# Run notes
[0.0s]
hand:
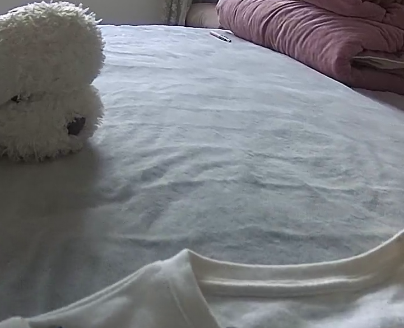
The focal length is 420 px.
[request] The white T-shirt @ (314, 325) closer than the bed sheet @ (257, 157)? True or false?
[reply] true
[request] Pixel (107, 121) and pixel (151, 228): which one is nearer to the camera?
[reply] Pixel (151, 228) is closer.
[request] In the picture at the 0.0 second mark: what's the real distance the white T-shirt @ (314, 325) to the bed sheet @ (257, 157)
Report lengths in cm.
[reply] I get 19.2 cm.
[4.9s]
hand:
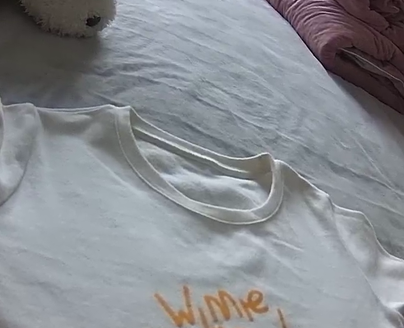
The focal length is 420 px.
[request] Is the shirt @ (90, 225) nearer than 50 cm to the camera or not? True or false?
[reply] true
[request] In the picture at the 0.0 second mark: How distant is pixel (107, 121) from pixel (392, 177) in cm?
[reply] ~27.1 cm
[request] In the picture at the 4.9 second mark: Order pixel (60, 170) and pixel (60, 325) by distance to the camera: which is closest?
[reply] It looks like pixel (60, 325) is nearer.
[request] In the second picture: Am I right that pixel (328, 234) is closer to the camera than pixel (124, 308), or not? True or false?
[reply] false
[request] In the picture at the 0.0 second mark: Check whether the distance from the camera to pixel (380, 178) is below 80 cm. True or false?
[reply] true
